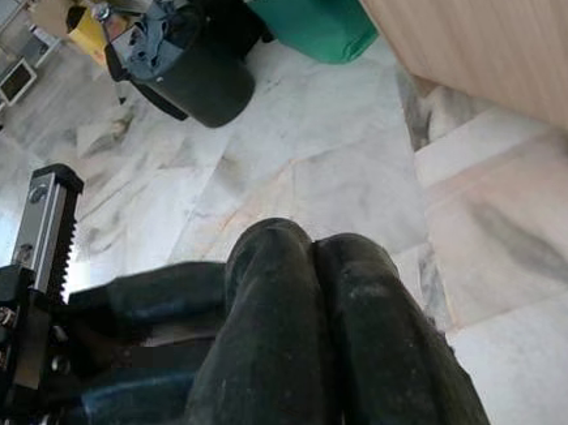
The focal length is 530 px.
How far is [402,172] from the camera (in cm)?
113.5

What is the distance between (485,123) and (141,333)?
41.37 inches

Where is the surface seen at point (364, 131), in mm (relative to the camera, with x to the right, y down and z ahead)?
(194, -194, 1269)

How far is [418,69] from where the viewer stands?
3.634 feet

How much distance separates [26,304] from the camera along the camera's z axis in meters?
0.127

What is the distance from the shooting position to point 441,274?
96.3 cm

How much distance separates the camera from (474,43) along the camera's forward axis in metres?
0.849

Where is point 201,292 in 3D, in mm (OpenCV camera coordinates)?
(-21, 21, 138)

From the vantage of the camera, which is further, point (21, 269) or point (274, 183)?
point (274, 183)

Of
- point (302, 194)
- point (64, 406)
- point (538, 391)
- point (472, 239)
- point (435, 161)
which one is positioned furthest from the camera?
point (302, 194)

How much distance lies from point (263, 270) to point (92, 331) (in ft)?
0.279

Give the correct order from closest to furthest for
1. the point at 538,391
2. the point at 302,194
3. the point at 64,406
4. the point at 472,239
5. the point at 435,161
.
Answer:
1. the point at 64,406
2. the point at 538,391
3. the point at 472,239
4. the point at 435,161
5. the point at 302,194

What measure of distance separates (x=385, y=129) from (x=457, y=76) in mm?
260

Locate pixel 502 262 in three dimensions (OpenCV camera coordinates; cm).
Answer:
(38.0, 8.7, 90.3)

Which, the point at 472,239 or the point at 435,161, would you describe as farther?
the point at 435,161

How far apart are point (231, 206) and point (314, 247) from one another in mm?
1356

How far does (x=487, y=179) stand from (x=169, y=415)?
3.226ft

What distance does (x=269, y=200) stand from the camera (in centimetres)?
136.5

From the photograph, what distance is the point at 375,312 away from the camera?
0.067 meters

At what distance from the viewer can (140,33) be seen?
162.5cm

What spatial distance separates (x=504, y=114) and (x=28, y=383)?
3.540 feet

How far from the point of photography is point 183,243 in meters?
1.511
